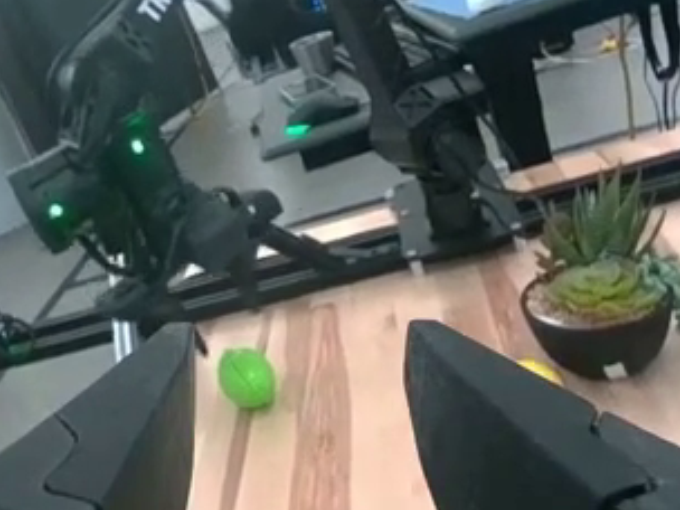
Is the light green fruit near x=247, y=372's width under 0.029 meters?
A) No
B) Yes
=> A)
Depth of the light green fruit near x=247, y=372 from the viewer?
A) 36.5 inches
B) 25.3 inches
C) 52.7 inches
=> B)
